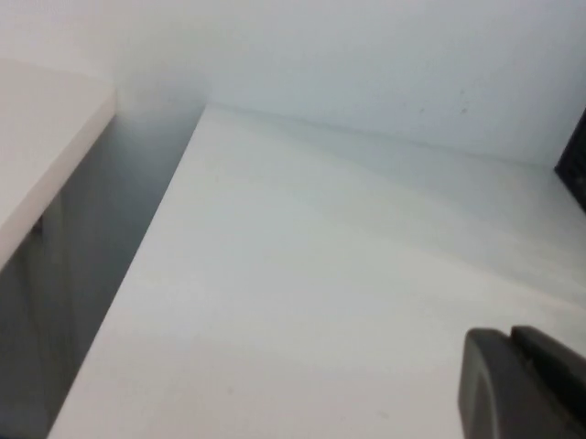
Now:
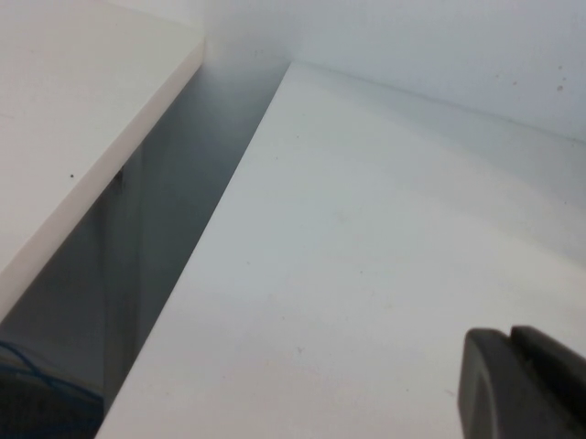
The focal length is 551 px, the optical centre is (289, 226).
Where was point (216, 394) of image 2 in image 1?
out of view
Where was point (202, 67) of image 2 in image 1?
[117, 115]
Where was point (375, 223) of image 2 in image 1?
[297, 259]
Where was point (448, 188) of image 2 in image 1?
[365, 218]
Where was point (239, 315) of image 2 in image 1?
[160, 369]
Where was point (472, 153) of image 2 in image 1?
[386, 181]
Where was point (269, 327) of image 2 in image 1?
[192, 379]
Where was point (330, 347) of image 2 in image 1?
[255, 391]
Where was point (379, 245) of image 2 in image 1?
[301, 281]
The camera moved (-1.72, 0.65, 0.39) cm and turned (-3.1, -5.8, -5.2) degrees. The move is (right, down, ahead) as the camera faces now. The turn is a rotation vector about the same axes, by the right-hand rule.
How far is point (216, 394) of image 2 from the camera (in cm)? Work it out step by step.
Match in image 1: out of view, so can't triangulate
Estimated depth ≈ 26.9 cm
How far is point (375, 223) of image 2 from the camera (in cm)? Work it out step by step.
Match in image 1: (297, 259)
Lens distortion: small
Without the rotation = (297, 259) rotated by (3.1, 5.8, 5.2) degrees = (351, 232)
Parallax in x = 351 − 375 = -24 px
Pixels from centre = 351 − 289 = 62 px
Depth = (focal length × move right − pixels from centre × move ahead) ÷ parallax = (551 × (-1.72) − 62 × 0.39) ÷ (-24) = (-947.72 − 24.18) ÷ (-24) = -971.9 ÷ (-24) = 40.5 cm
